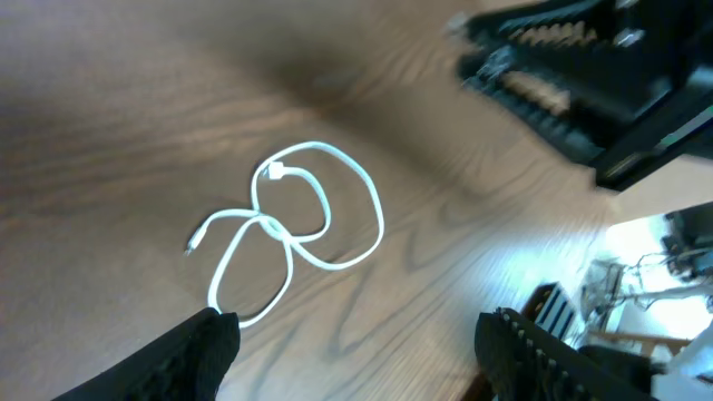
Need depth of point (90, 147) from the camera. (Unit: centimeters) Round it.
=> Somewhere near 30 cm.
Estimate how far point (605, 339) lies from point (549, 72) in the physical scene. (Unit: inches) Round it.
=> I'd say 93 in.
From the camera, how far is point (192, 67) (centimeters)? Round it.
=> It's about 37 cm away.
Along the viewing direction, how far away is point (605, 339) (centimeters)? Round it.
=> Maybe 197 cm.
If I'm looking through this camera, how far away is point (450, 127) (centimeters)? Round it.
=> It's roughly 58 cm from the lens.
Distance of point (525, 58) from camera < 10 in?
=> Yes.
